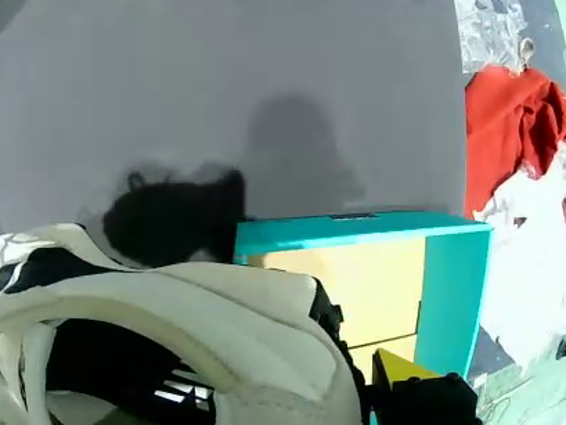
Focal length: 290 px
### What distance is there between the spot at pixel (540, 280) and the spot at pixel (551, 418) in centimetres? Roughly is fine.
312 centimetres

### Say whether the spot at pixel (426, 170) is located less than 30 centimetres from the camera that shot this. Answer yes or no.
no

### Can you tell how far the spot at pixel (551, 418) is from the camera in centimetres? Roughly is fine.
193 centimetres

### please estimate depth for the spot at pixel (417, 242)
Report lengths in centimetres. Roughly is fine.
42 centimetres

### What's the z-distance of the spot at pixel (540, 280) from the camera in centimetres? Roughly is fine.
131 centimetres

